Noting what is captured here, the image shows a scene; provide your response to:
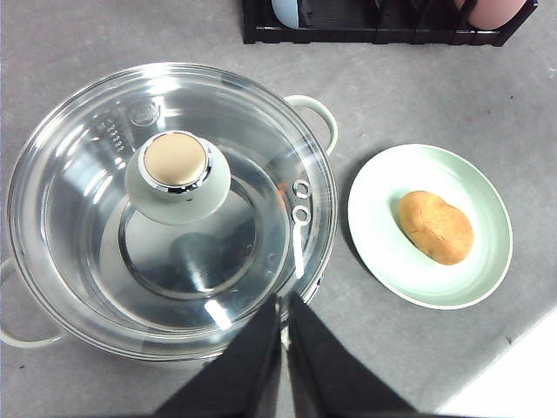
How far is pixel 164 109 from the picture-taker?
0.36m

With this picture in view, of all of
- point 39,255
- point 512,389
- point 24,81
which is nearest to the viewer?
point 39,255

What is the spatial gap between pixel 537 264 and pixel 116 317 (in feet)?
1.58

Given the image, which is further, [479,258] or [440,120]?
[440,120]

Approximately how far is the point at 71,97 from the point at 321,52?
0.35 meters

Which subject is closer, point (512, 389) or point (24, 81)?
point (512, 389)

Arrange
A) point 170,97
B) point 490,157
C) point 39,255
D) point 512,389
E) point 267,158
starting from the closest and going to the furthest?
point 39,255
point 170,97
point 267,158
point 512,389
point 490,157

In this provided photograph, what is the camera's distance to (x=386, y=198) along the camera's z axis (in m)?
0.50

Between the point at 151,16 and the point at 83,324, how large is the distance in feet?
1.43

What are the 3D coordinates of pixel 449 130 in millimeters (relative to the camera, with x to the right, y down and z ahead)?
(222, -108, 551)

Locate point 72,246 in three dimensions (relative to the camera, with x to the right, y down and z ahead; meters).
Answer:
(-0.178, 0.032, 0.326)

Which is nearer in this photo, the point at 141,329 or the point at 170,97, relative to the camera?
the point at 141,329

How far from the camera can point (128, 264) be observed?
37.3 centimetres

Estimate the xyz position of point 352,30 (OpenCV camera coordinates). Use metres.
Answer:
(0.088, -0.250, 0.560)

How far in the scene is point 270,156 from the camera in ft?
1.27

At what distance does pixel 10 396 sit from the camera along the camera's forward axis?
36.2cm

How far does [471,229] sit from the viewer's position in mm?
460

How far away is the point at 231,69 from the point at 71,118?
26.1 cm

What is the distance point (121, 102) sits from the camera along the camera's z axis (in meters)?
0.34

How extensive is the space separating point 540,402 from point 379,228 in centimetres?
25.6

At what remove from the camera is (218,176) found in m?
0.28

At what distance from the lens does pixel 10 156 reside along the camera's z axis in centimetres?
44.0

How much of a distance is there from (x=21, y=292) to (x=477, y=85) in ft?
2.08
